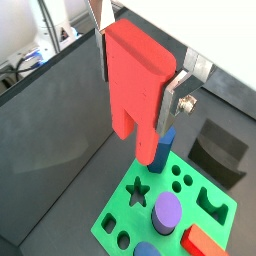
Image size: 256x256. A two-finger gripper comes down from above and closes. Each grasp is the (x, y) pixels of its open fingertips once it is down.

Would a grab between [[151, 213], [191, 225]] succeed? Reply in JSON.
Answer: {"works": false, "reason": "blocked"}

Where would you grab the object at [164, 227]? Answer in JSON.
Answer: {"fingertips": [[151, 199], [181, 230]]}

